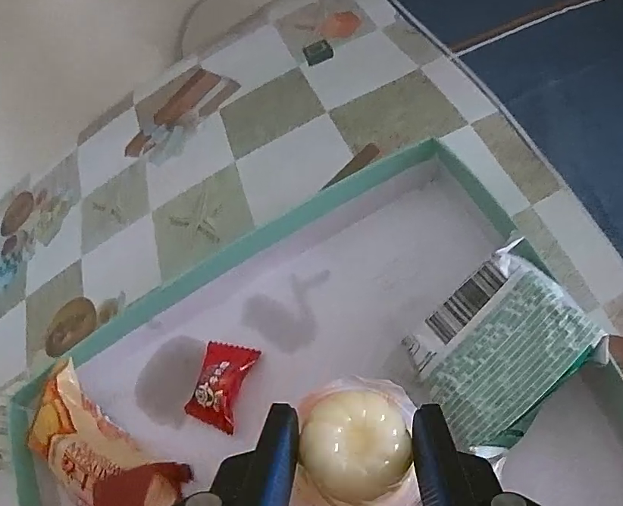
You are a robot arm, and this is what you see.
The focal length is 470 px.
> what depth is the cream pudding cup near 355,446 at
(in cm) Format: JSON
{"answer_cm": 10.3}
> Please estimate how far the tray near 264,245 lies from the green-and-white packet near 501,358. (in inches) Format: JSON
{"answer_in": 5.1}
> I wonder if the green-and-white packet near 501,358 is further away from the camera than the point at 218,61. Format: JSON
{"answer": false}
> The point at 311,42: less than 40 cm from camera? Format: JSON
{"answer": true}
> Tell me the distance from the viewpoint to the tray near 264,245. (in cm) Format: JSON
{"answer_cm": 23.2}
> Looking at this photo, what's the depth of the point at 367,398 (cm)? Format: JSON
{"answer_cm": 11.0}
